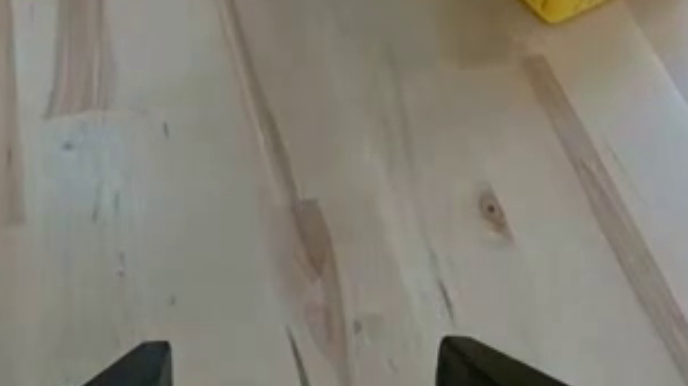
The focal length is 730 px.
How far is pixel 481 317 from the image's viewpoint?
258 mm

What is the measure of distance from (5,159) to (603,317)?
0.232 m

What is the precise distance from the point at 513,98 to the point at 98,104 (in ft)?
0.559

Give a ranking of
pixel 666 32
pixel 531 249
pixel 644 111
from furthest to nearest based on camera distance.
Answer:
pixel 666 32 > pixel 644 111 > pixel 531 249

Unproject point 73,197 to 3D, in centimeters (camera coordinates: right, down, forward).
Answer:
(-10.5, 0.2, 27.6)

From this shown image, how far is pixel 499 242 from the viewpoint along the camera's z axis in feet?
0.901

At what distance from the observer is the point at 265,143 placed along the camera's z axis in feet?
0.966

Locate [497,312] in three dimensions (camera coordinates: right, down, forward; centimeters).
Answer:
(5.2, 4.2, 25.9)

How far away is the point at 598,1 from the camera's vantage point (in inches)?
13.40

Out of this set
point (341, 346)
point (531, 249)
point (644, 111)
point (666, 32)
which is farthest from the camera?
point (666, 32)

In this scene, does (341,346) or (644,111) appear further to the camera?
(644,111)

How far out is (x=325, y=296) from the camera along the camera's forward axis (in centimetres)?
25.9

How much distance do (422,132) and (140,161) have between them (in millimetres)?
113

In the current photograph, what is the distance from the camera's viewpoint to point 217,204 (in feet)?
0.910

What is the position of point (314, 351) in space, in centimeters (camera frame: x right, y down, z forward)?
(-1.0, 5.4, 24.7)

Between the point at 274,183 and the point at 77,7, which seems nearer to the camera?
the point at 274,183

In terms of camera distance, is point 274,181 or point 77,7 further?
point 77,7

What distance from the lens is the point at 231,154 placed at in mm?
290

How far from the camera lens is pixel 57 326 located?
0.246 metres

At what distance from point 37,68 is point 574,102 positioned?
225 mm

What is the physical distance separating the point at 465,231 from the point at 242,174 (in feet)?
0.285

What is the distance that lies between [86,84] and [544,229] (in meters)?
0.194

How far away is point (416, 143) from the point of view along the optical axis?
0.298 m
